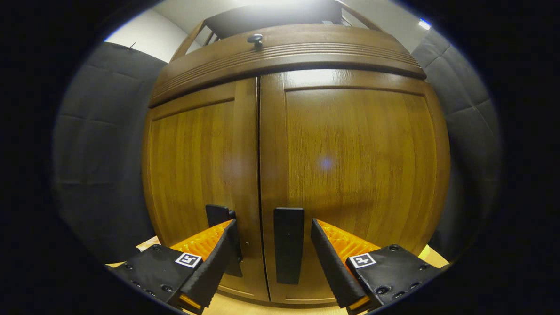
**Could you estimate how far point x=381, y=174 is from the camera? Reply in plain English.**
The depth is 14.4cm.

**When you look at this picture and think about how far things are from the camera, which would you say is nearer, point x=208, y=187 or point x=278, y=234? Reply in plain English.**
Point x=278, y=234, it seems.

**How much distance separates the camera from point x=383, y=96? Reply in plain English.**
14.3cm from the camera.

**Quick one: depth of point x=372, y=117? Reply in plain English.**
Approximately 14.7cm.

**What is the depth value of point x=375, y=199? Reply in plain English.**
It's about 14.4cm away.

